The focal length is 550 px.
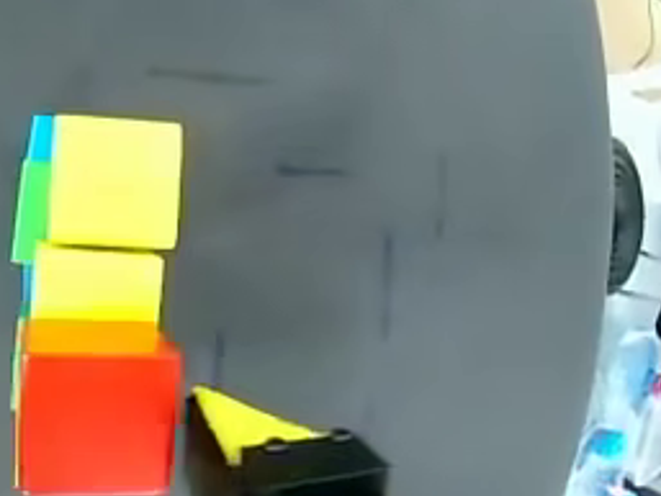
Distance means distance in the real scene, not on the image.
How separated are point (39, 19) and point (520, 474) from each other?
0.384 metres

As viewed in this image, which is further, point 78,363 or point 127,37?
point 127,37

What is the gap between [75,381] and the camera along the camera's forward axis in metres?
0.084

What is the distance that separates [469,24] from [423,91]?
0.058 m

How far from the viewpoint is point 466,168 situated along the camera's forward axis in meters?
0.284

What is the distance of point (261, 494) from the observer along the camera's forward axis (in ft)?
0.237

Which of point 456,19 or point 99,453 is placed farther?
point 456,19

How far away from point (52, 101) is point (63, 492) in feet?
0.508

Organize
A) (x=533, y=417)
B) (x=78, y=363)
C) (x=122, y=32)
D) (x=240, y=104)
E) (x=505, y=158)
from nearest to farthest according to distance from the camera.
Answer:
1. (x=78, y=363)
2. (x=122, y=32)
3. (x=240, y=104)
4. (x=505, y=158)
5. (x=533, y=417)

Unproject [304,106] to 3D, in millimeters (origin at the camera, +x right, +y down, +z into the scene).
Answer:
(-10, -61, 235)

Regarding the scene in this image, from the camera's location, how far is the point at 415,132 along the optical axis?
0.266 m

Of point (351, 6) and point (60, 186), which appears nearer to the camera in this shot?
point (60, 186)

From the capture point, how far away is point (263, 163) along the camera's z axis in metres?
0.227

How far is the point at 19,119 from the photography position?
0.580ft

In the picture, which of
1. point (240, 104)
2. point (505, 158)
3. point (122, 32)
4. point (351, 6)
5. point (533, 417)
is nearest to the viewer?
point (122, 32)

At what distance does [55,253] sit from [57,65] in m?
0.111

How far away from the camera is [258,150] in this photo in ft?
0.740

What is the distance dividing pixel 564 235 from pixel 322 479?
0.983 ft

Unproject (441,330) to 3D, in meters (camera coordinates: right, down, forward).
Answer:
(0.061, 0.042, 0.282)

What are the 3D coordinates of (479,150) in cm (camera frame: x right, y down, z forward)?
(8.5, -4.9, 28.8)

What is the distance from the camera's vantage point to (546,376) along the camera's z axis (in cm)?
33.4

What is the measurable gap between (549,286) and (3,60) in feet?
1.053

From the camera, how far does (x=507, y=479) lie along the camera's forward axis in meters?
0.331
